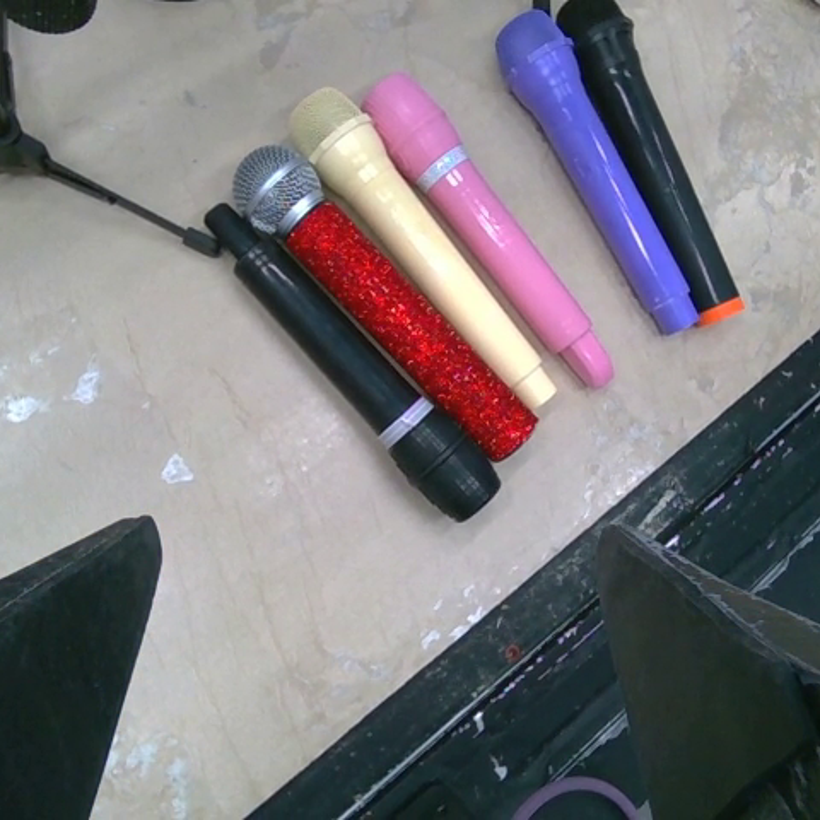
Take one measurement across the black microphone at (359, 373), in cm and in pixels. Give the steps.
Actual size: about 23.3 cm
Edge pixels: (210, 211), (482, 506)
Size in the image = sqrt((482 - 210)^2 + (506 - 211)^2) = 401 px
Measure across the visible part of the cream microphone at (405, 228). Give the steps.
Actual size: about 23.1 cm
Edge pixels: (307, 97), (539, 406)
Size in the image = sqrt((539 - 307)^2 + (406 - 97)^2) = 386 px
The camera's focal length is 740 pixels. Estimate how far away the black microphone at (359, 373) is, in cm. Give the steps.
Distance = focal length * actual size / size in the image = 740 * 23.3 / 401 = 43.0 cm
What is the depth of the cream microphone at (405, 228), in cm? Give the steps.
Distance = focal length * actual size / size in the image = 740 * 23.1 / 386 = 44.3 cm
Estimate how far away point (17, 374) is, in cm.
41.2
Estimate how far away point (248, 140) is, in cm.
46.5
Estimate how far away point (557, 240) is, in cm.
50.3
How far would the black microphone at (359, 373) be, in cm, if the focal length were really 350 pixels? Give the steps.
Distance = focal length * actual size / size in the image = 350 * 23.3 / 401 = 20.3 cm
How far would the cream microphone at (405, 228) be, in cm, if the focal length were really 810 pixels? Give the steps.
Distance = focal length * actual size / size in the image = 810 * 23.1 / 386 = 48.5 cm
